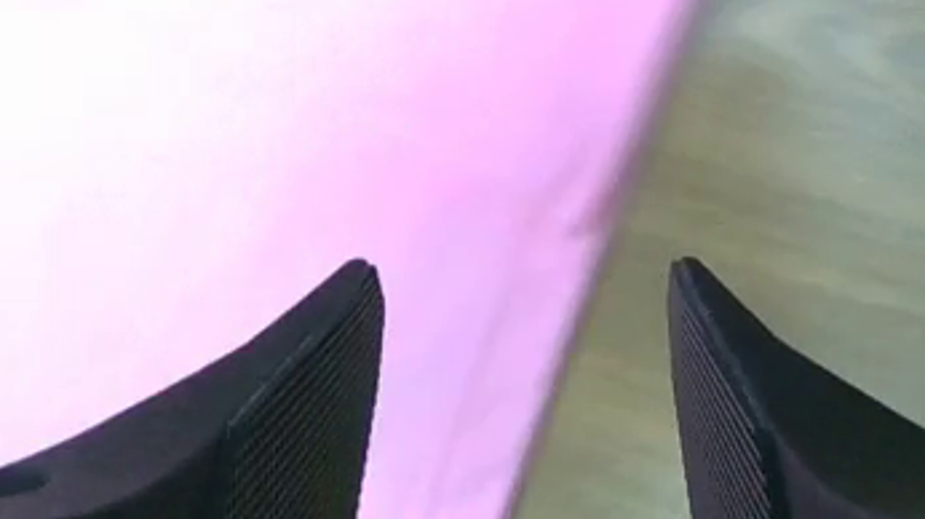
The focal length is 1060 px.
<question>Can you confirm the pink cloth @ (105, 33) lies to the right of the end effector? Answer in JSON.</question>
<answer>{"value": false}</answer>
<question>How much farther forward along the approach axis is the pink cloth @ (105, 33) than the fingertips (centimeters)? Round it. Answer in JSON.</question>
<answer>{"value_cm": 11}</answer>
